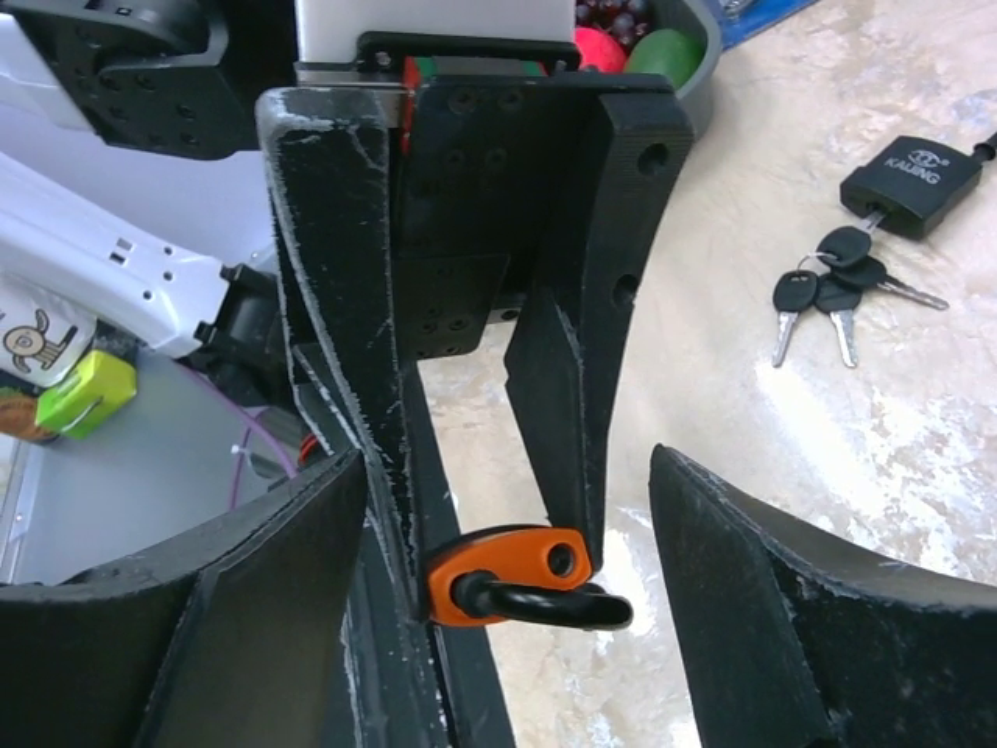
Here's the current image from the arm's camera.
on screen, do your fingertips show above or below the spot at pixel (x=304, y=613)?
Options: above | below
above
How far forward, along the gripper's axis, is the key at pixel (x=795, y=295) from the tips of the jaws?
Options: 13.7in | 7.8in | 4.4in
7.8in
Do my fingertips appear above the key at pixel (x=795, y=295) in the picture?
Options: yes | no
no
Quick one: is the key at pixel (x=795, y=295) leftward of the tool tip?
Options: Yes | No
No
